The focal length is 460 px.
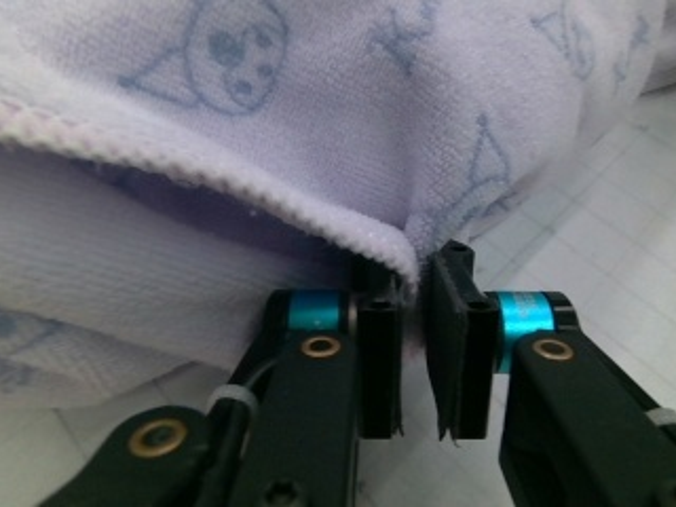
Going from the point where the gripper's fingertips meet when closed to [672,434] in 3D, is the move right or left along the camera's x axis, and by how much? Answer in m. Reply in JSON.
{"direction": "right", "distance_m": 0.027}

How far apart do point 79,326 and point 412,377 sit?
6.4 centimetres

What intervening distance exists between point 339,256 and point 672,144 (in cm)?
16.5

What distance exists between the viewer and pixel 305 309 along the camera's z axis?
79 millimetres

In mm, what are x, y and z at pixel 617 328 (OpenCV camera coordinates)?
(81, 22, 127)

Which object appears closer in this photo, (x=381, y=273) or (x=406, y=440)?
(x=381, y=273)

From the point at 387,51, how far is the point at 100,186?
50 mm

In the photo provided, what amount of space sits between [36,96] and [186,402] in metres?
0.061

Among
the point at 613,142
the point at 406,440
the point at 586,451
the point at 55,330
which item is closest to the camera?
the point at 586,451

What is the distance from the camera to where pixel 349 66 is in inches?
3.00

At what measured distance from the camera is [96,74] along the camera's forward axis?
0.063 m

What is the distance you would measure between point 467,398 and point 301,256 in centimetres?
3.9

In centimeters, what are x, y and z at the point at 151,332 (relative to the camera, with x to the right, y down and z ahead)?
(-3.0, 1.3, 7.5)

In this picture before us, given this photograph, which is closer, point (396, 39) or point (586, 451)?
point (586, 451)

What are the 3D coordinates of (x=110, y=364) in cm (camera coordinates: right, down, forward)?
(-3.8, 1.9, 7.9)

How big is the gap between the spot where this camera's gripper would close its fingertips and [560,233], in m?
0.067

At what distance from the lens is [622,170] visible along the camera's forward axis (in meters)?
0.165

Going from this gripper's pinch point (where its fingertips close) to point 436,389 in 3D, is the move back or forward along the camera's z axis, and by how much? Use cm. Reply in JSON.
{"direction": "back", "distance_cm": 2.8}

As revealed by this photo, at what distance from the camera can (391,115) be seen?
80 mm

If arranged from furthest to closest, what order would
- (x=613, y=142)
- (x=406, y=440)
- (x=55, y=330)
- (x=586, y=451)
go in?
(x=613, y=142) → (x=406, y=440) → (x=55, y=330) → (x=586, y=451)

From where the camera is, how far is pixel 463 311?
0.073 m

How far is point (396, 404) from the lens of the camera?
8.2 centimetres

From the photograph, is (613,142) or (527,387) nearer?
(527,387)

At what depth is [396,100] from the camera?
7.9 cm

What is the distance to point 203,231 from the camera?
76mm

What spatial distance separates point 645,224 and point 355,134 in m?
0.124

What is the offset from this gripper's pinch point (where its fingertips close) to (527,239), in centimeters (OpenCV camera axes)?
(4.4, -1.2, 3.1)
